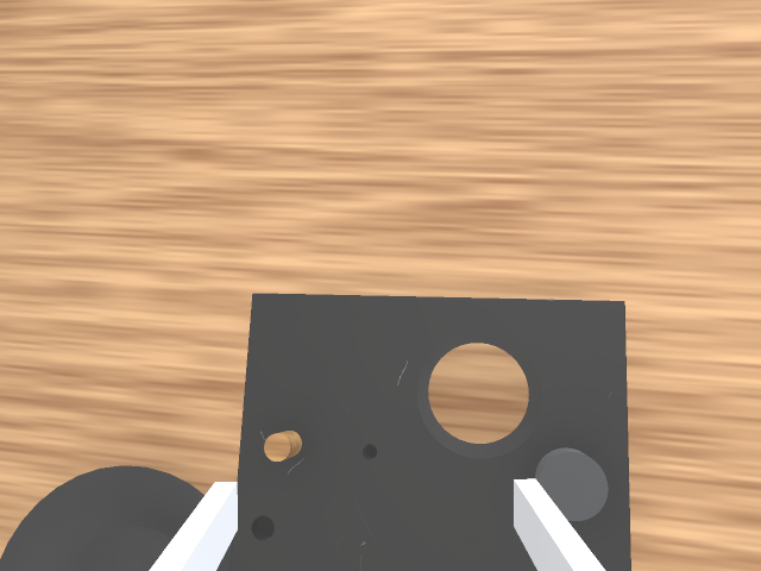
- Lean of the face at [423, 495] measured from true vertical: 90 deg
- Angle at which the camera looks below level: 77 deg
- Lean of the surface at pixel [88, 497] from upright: 73 deg
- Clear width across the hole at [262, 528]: 10 millimetres
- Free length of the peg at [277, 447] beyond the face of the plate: 16 millimetres
